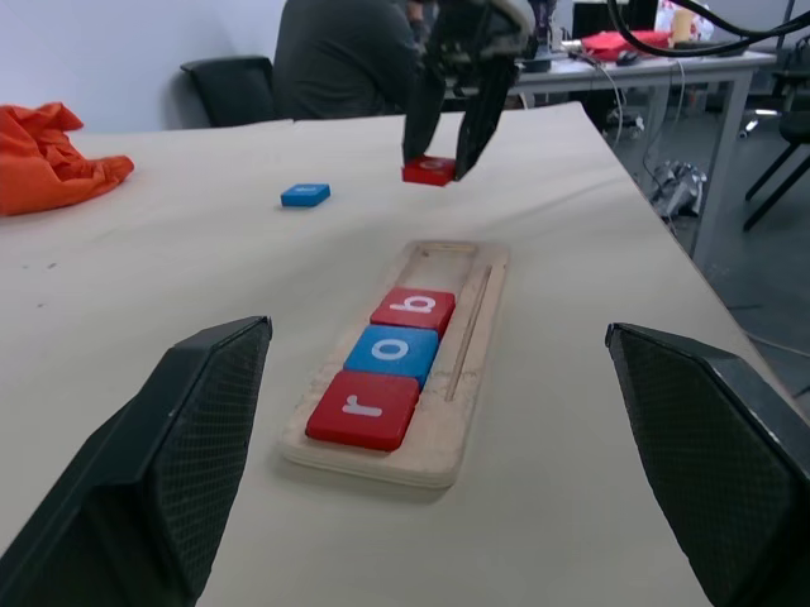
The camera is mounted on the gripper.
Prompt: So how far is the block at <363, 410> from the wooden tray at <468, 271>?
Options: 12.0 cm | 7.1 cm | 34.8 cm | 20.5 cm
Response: 12.0 cm

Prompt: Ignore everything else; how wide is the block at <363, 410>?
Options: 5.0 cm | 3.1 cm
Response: 3.1 cm

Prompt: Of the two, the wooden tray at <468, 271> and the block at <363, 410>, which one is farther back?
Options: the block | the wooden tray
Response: the wooden tray

